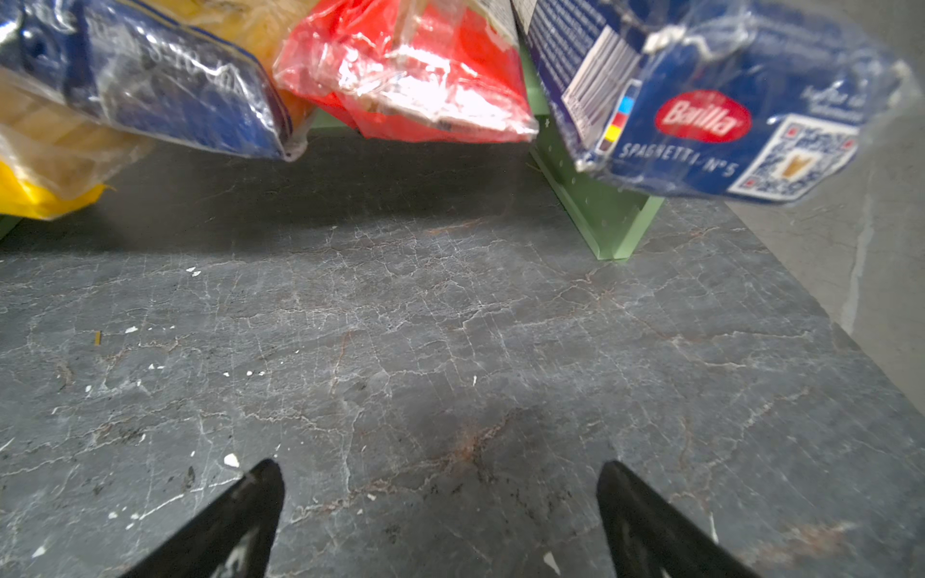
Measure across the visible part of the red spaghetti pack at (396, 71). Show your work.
True size ≈ 8.0 cm
Opposite edges: (274, 71), (521, 71)
Size in pixels = 521 - 274 = 247 px
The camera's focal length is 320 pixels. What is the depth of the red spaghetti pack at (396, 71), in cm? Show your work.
Distance from the camera = focal length · true size / size in pixels = 320 · 8.0 / 247 = 10.4 cm
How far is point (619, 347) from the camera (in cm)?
21.2
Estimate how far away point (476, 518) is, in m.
0.15
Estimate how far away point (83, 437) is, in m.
0.17
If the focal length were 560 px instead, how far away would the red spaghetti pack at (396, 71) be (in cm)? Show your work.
Distance from the camera = focal length · true size / size in pixels = 560 · 8.0 / 247 = 18.1 cm
